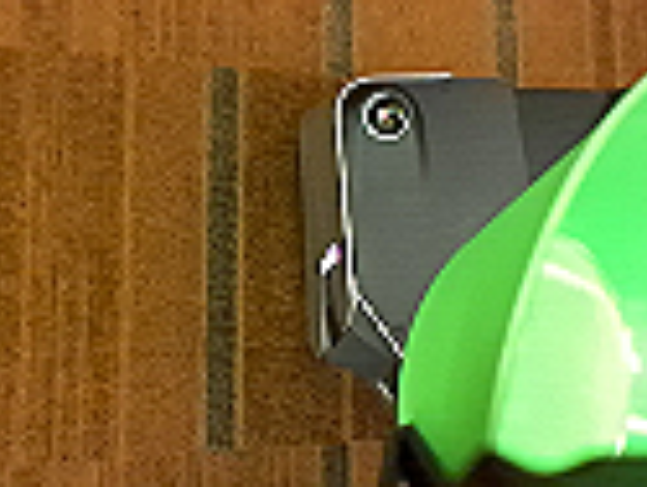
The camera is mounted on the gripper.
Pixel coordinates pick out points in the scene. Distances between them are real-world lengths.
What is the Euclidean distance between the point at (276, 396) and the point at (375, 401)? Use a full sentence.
The estimated distance from the point at (375, 401) to the point at (276, 396) is 168 millimeters.

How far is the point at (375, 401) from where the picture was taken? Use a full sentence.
The depth of the point at (375, 401) is 794 millimeters.

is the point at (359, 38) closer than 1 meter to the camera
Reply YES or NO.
YES

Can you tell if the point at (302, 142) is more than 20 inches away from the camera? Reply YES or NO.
YES

